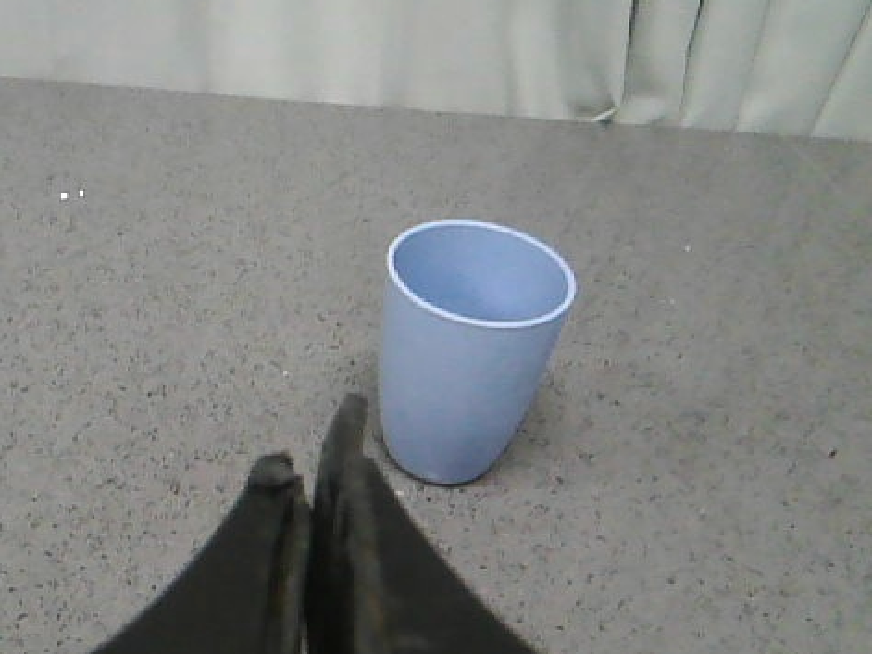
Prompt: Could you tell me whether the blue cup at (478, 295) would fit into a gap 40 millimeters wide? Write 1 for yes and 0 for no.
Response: 0

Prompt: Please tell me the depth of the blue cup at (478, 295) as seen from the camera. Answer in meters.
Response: approximately 0.421 meters

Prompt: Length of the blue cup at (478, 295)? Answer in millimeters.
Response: approximately 117 millimeters

